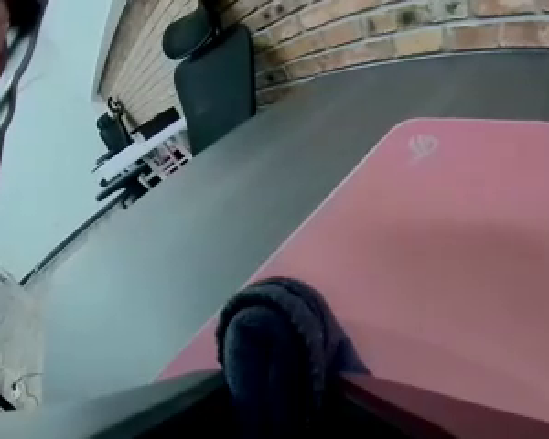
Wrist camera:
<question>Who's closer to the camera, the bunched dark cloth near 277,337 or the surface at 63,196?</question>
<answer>Closer: the bunched dark cloth near 277,337</answer>
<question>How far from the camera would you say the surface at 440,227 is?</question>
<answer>Estimated at 6.5 in.</answer>
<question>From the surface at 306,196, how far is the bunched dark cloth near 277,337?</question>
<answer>Best guess: 7.6 in.</answer>
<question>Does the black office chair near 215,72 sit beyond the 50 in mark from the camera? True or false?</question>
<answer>False.</answer>
